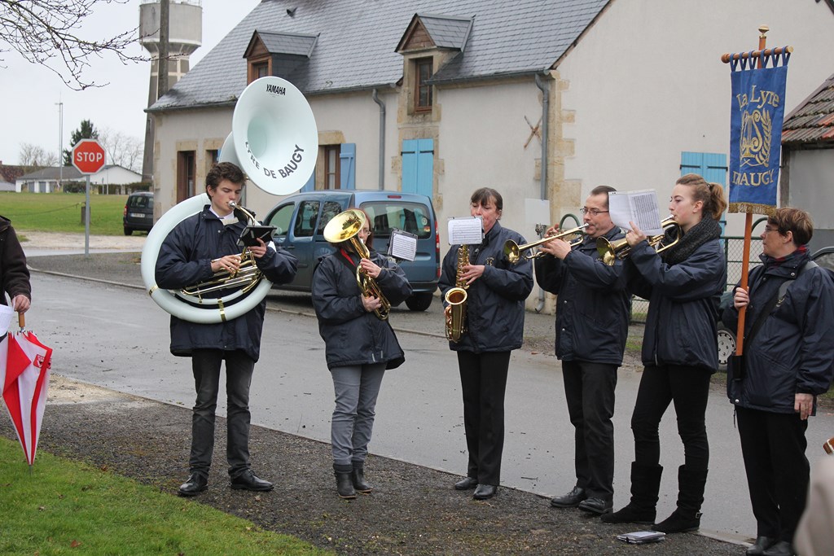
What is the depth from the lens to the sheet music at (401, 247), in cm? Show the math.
Opposite edges: (406, 231), (400, 259)
Physical size across the view ≈ 17.5 cm
Apparent size = √((406 − 400)² + (259 − 231)²) = 29 px
Focal length ≈ 1070 px
Depth = focal length × physical size / apparent size = 1070 × 17.5 / 29 = 645.7 cm
